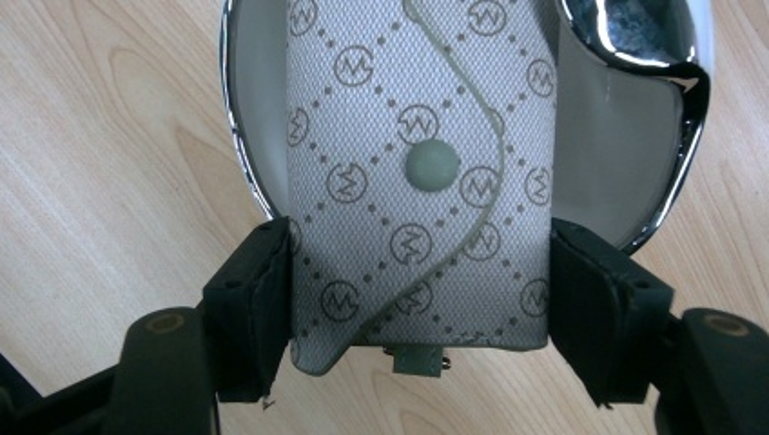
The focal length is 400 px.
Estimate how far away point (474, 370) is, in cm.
21.3
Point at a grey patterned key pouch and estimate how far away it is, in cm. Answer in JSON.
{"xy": [419, 107], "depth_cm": 7.9}
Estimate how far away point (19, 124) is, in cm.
17.3
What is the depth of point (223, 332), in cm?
6.7
